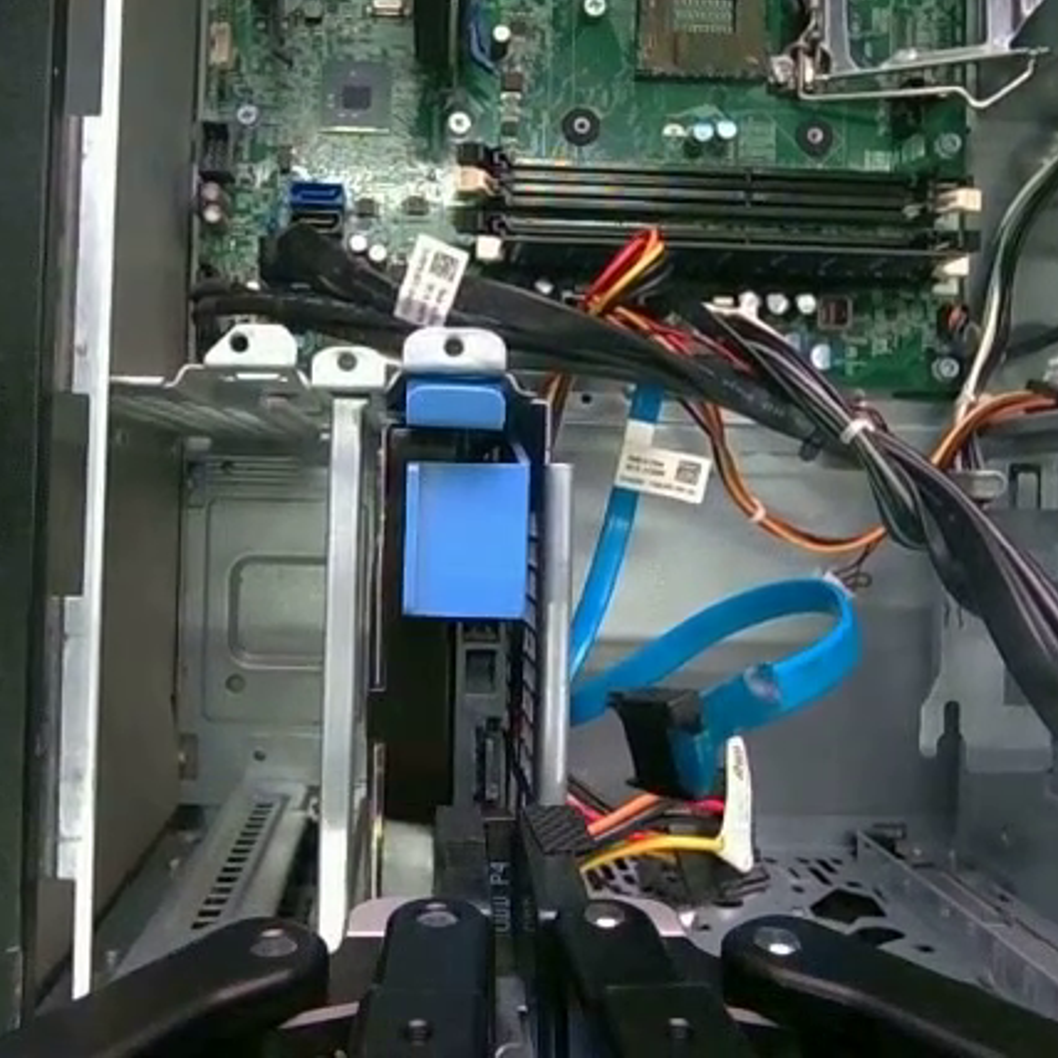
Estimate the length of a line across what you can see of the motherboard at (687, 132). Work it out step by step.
Real span ≈ 24.4 cm
Edge pixels: (196, 132), (967, 132)
Span in pixels = 967 − 196 = 771 px
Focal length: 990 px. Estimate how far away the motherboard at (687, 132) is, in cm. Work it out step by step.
Depth = focal length × real span ÷ span in pixels = 990 × 24.4 ÷ 771 = 31.3 cm
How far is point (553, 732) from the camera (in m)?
0.17
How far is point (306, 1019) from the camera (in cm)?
10.1
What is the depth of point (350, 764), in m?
0.17
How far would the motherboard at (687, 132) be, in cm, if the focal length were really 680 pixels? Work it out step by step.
Depth = focal length × real span ÷ span in pixels = 680 × 24.4 ÷ 771 = 21.5 cm
